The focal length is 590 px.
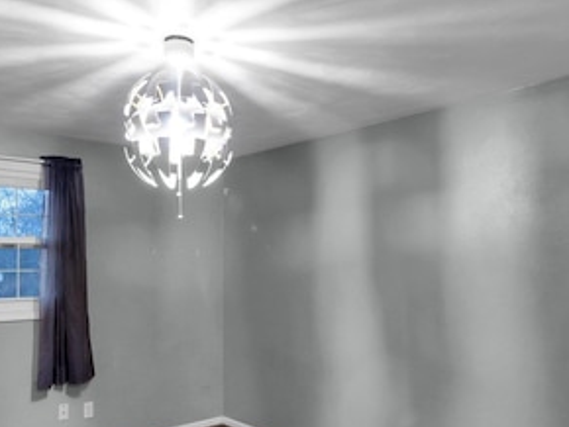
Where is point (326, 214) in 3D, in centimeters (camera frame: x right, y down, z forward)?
(31, 2, 428)

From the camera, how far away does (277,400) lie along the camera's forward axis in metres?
4.61

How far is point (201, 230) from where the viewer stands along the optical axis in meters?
5.13

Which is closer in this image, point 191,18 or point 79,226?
point 191,18

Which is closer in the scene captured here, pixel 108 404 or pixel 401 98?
pixel 401 98

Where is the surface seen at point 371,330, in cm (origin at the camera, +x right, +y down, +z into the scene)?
(59, 80, 392)

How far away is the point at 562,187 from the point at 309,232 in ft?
6.19

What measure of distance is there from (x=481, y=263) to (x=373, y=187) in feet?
3.12

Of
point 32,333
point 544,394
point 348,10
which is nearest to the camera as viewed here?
point 348,10

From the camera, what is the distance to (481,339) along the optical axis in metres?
3.29

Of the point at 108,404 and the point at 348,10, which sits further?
the point at 108,404

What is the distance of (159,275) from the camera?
4.84 m

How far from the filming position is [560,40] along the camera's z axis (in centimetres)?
256

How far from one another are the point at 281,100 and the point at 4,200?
7.03 ft

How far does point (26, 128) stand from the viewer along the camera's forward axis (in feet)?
13.6

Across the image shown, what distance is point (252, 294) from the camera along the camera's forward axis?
4.91m

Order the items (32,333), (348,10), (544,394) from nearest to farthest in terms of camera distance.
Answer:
(348,10)
(544,394)
(32,333)

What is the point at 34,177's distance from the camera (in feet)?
13.9

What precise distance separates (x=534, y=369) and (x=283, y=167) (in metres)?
2.43

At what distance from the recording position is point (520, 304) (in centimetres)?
313

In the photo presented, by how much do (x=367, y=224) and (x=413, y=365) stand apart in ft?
3.22

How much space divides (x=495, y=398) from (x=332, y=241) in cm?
155

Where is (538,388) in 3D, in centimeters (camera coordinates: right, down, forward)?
(134, 93, 302)
